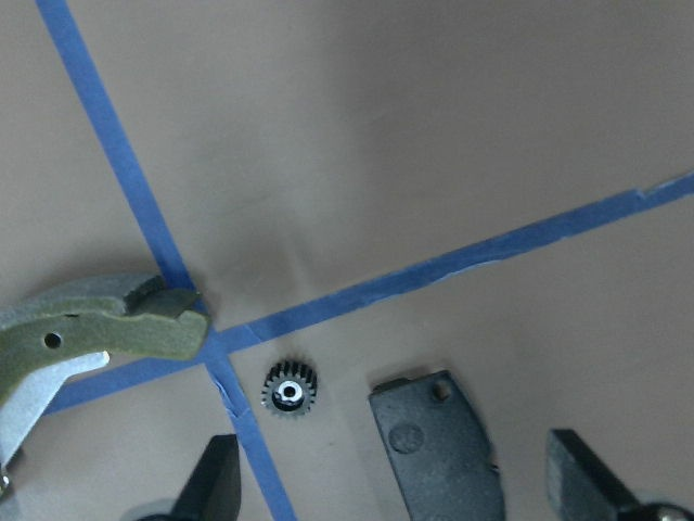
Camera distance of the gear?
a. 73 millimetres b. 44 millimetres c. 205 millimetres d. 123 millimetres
c. 205 millimetres
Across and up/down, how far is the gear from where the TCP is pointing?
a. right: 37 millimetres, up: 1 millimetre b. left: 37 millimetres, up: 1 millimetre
b. left: 37 millimetres, up: 1 millimetre
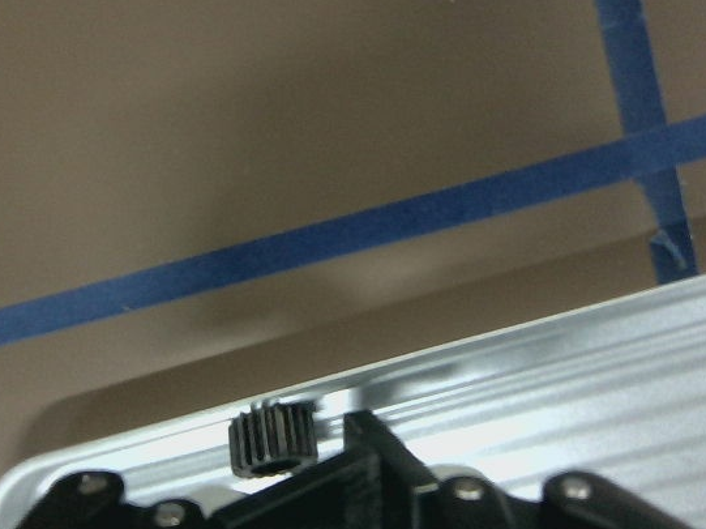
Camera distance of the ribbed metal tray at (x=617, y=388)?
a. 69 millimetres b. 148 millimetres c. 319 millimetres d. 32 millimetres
b. 148 millimetres
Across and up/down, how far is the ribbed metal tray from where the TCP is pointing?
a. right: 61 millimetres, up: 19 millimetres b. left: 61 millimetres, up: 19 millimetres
a. right: 61 millimetres, up: 19 millimetres
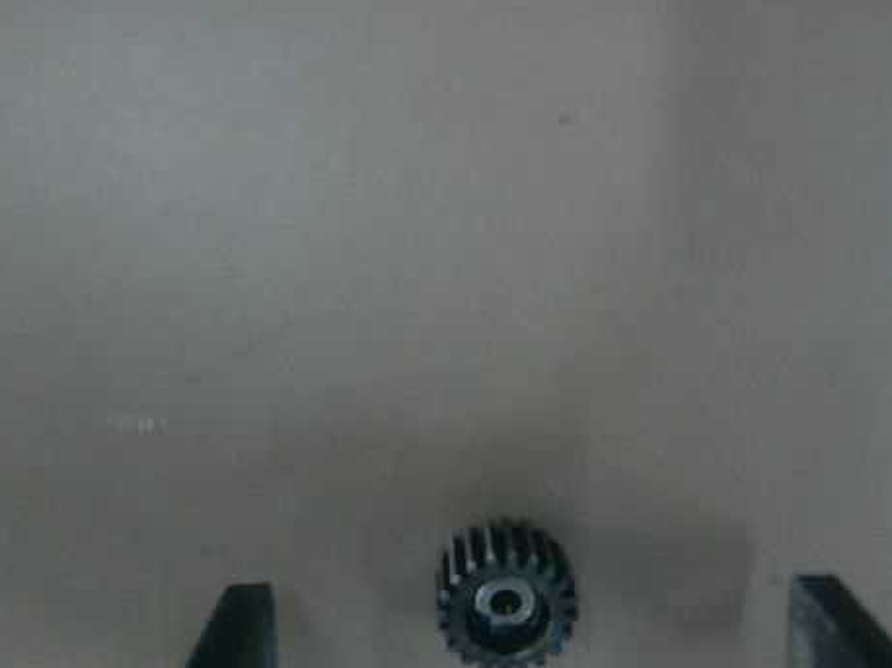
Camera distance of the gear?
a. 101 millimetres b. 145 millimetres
b. 145 millimetres
